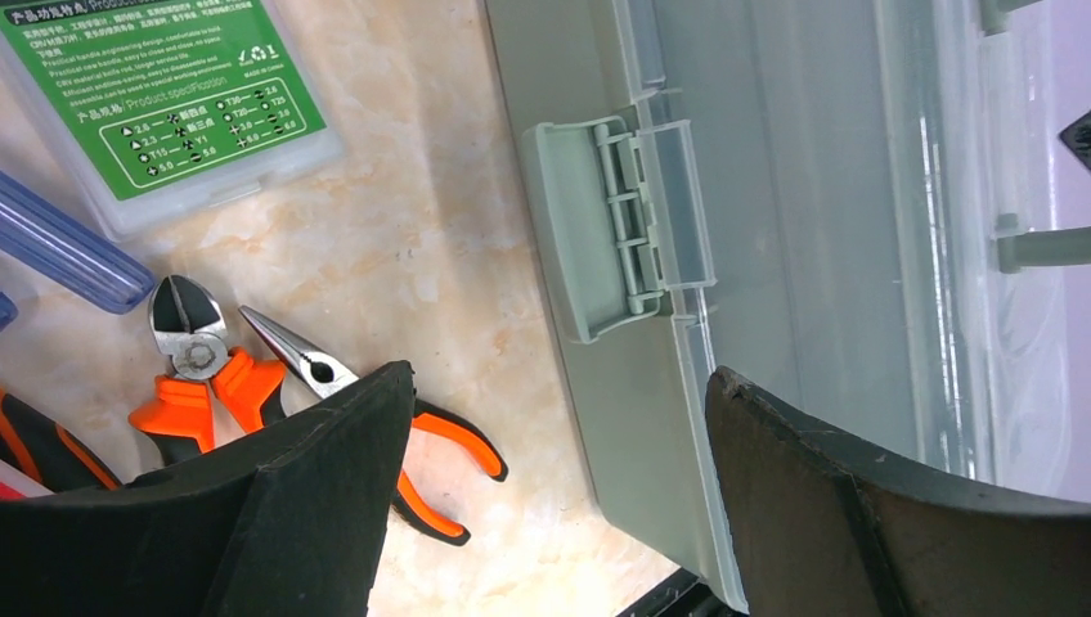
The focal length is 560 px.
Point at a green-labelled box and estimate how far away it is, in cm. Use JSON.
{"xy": [167, 104], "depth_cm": 18.3}
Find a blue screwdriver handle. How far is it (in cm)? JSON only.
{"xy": [66, 251], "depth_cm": 18.6}
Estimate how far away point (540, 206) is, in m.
0.225
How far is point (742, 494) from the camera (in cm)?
11.9
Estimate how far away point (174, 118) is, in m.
0.184
